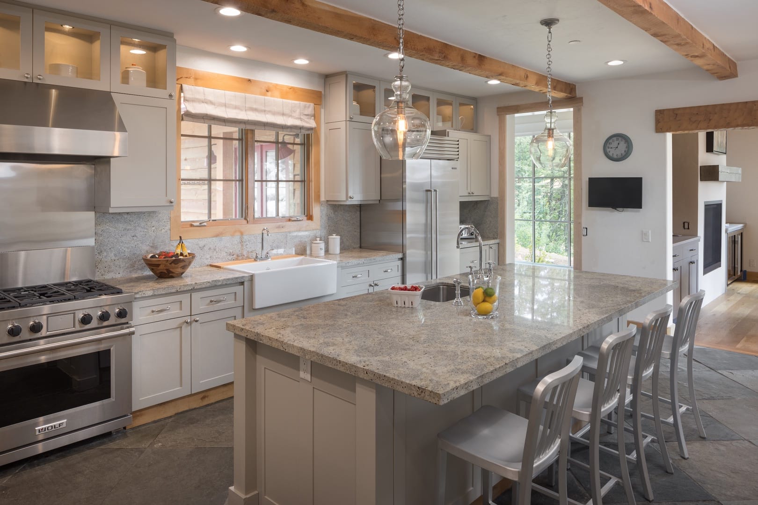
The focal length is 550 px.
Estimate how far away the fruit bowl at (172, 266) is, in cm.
377.1
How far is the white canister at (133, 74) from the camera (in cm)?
366.2
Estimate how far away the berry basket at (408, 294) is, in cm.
299.8
